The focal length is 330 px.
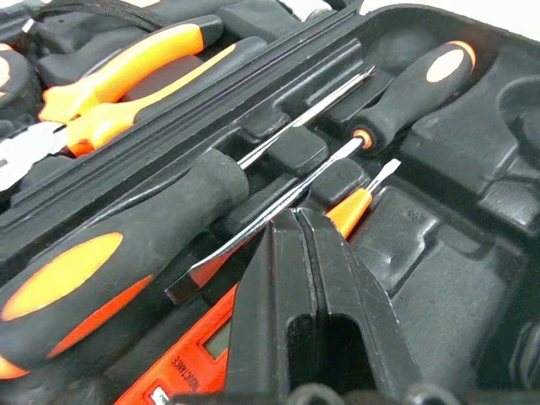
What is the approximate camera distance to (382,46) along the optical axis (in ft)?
0.557

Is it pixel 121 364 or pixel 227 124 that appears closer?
pixel 121 364

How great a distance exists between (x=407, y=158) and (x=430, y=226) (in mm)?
33

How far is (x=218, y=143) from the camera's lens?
126mm

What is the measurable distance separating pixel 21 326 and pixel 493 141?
0.526ft

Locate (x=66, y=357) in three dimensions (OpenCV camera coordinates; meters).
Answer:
(-0.057, 0.043, 0.092)

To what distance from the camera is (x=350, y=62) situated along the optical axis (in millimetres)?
160

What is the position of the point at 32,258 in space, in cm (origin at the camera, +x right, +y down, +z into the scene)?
(-7.1, 1.6, 9.8)

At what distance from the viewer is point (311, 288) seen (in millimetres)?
61

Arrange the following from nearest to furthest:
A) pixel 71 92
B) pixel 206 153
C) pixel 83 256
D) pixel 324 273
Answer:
pixel 324 273, pixel 83 256, pixel 206 153, pixel 71 92

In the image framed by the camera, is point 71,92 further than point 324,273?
Yes

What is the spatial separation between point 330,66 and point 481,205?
8.8cm

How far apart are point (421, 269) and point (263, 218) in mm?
57

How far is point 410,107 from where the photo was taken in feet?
0.436

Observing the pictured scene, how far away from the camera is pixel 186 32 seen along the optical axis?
0.530 ft

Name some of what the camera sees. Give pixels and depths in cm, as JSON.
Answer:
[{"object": "small orange tester screwdriver", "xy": [354, 207], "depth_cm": 10.6}]

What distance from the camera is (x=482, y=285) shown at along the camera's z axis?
10.8cm

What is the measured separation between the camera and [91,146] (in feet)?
0.411
